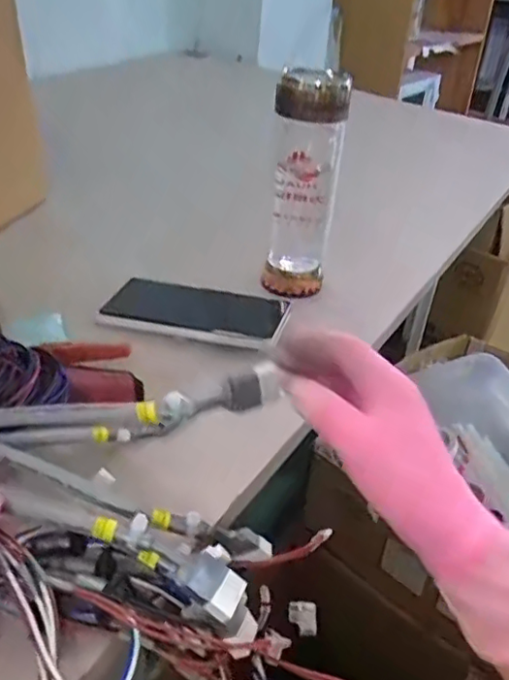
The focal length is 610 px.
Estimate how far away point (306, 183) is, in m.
0.556
